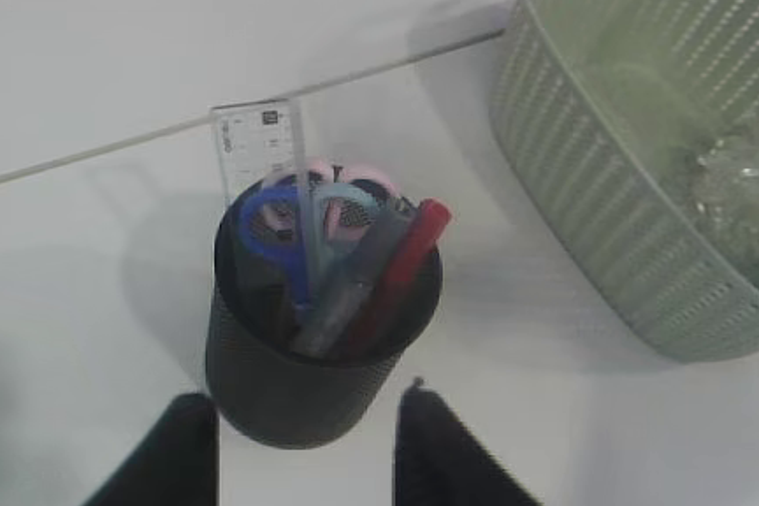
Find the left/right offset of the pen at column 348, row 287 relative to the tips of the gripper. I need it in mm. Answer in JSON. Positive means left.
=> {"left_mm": -17}
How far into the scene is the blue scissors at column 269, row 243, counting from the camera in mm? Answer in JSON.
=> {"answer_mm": 305}
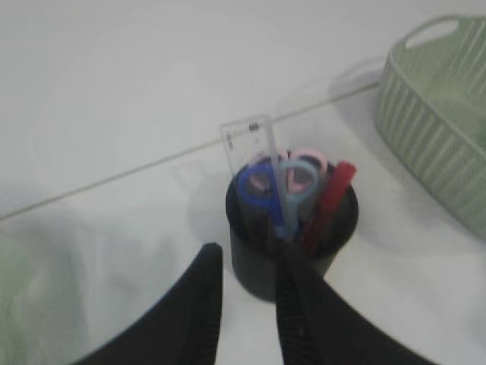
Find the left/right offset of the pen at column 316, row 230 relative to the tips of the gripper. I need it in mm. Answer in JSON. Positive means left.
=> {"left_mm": -43}
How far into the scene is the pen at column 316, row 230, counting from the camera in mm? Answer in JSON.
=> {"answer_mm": 235}
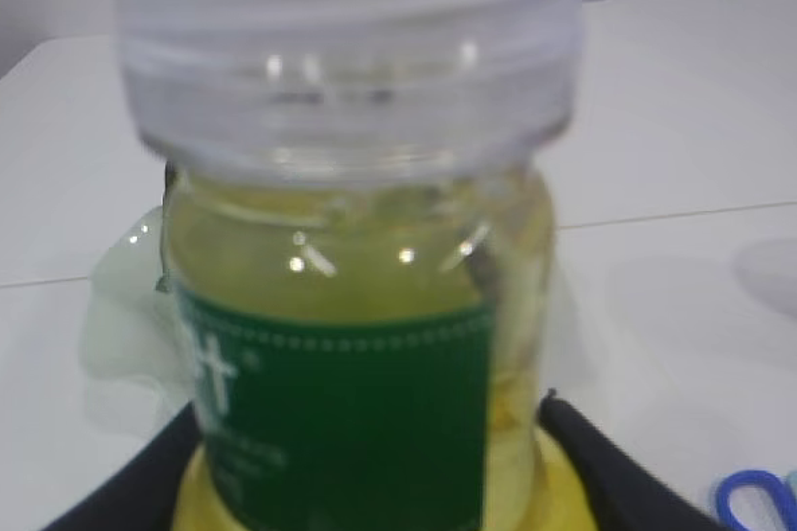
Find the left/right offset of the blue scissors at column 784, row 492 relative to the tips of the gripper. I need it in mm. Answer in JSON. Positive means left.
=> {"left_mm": -153}
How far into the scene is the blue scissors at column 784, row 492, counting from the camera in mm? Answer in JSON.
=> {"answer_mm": 249}
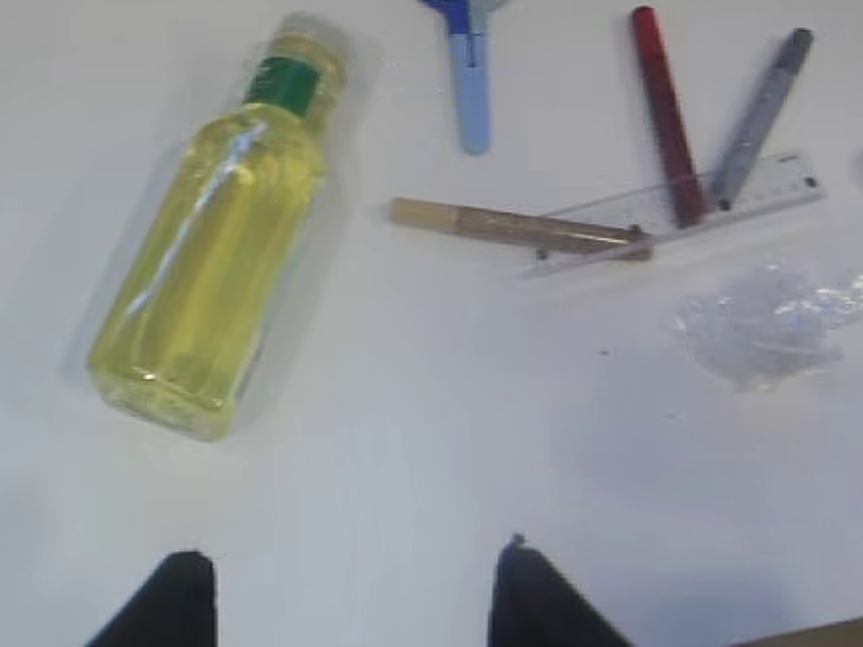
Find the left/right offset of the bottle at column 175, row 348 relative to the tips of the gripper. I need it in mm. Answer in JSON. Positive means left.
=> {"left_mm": 68}
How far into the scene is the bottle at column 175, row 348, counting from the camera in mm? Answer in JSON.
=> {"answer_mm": 383}
